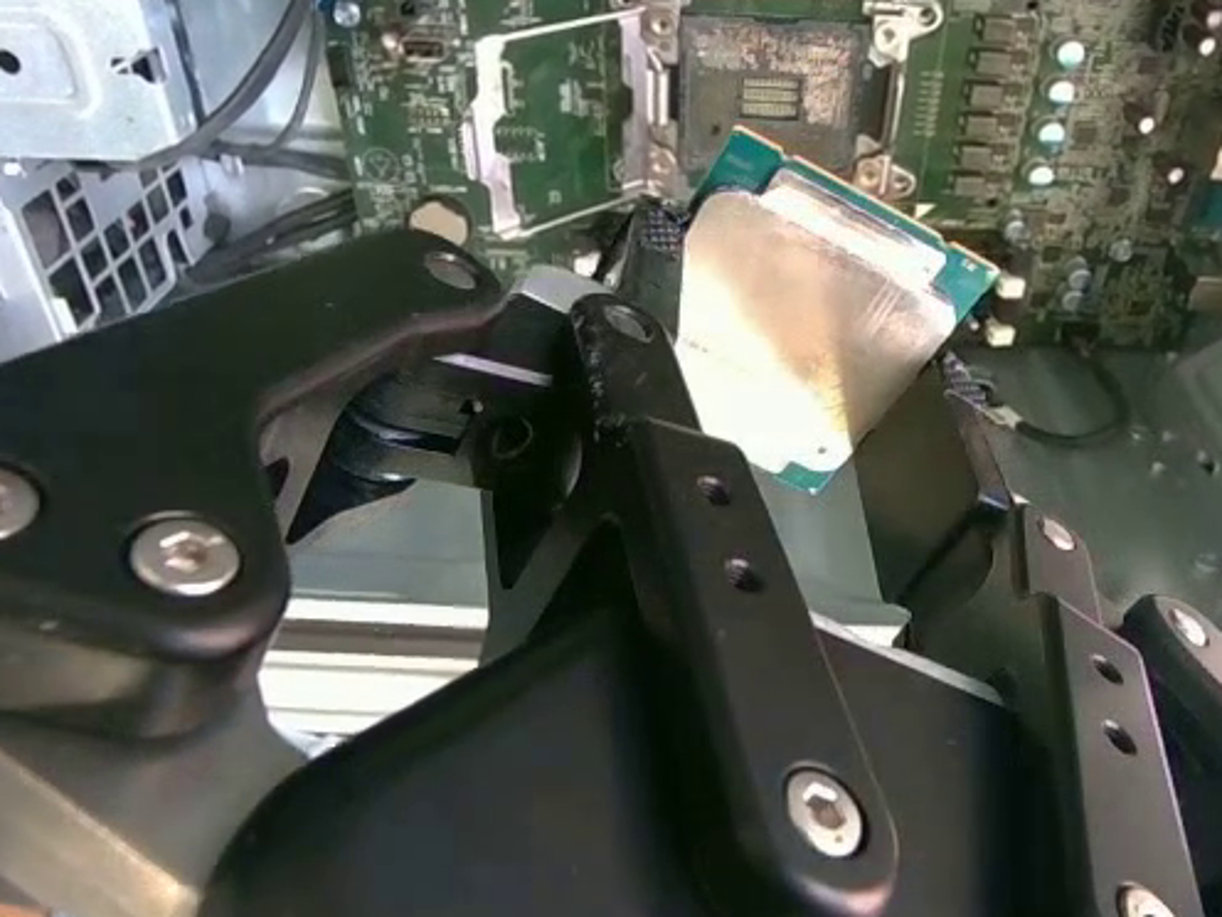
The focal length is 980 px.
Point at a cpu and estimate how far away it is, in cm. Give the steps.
Pixel: (806, 329)
Edges: (681, 255), (908, 384)
Size in the image = √((908 − 681)² + (384 − 255)²) = 261 px
True size ≈ 4.0 cm
Depth = focal length × true size ÷ size in the image = 980 × 4.0 ÷ 261 = 15.0 cm
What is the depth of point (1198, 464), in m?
0.298
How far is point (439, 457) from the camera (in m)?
0.104
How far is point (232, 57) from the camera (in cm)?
32.7
